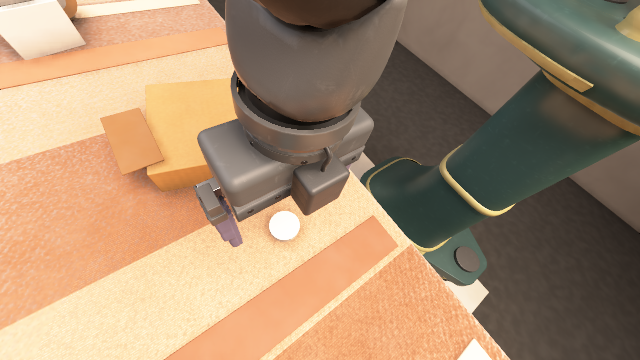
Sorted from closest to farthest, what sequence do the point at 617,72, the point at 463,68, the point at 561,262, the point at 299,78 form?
the point at 299,78
the point at 617,72
the point at 561,262
the point at 463,68

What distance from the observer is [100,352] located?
0.25m

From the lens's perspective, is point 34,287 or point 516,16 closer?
point 34,287

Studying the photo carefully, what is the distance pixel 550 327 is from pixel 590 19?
54.88 inches

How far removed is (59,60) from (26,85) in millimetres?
74

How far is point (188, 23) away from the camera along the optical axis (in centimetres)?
57.6

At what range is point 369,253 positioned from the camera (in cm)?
35.0

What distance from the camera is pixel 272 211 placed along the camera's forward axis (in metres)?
0.36

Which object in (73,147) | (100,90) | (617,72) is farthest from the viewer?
(100,90)

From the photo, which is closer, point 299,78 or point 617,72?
point 299,78

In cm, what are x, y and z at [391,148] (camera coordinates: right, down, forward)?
(46.5, -20.5, 153.9)

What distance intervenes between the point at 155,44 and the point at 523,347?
1.72 meters

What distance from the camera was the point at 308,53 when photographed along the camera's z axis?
87 millimetres

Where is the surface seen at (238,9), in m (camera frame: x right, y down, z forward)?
(-0.034, -0.070, 0.098)

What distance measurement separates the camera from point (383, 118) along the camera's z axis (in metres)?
1.68

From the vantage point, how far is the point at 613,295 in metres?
1.25

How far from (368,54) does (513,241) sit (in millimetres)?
1682

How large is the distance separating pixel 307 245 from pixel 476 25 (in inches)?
85.07

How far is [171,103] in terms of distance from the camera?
0.38 m

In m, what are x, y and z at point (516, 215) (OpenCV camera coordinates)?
(1.180, 0.213, 1.419)

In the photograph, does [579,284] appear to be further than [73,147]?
Yes

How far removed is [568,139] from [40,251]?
837mm

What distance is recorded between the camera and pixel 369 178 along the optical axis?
103.7 cm
